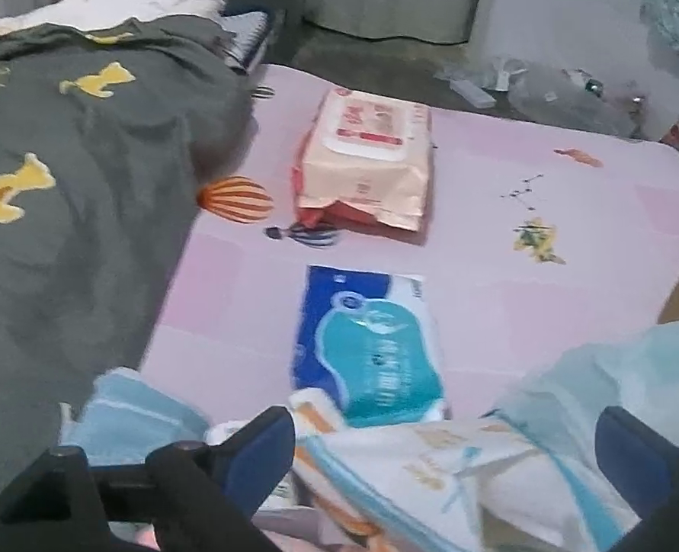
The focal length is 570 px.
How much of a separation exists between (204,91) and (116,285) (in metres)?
0.231

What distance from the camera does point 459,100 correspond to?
191.1 centimetres

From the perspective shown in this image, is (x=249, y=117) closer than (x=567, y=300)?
No

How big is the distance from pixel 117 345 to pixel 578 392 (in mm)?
274

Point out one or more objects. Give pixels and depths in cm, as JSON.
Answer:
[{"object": "light blue towel", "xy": [134, 418], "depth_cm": 27.2}, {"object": "pink bed sheet", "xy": [516, 236], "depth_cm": 50.1}, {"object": "blue tissue pack", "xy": [363, 350], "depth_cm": 32.3}, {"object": "orange wipes pack", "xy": [363, 160], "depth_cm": 46.9}]

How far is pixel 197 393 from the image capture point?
336mm

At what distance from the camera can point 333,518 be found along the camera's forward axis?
0.254m

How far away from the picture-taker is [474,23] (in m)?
2.230

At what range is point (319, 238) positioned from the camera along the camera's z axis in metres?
0.472

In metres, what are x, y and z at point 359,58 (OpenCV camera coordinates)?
(0.056, -0.853, 2.126)

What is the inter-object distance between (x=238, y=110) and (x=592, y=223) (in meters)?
0.363

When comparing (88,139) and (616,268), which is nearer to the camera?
(88,139)

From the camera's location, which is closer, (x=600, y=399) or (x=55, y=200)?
(x=600, y=399)

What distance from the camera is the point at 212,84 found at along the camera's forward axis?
51.8cm

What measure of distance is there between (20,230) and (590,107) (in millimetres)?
1775

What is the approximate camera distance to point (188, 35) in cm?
54.8

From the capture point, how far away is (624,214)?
1.804 ft

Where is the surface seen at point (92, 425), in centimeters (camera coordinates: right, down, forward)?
(-13.0, 7.4, 26.6)
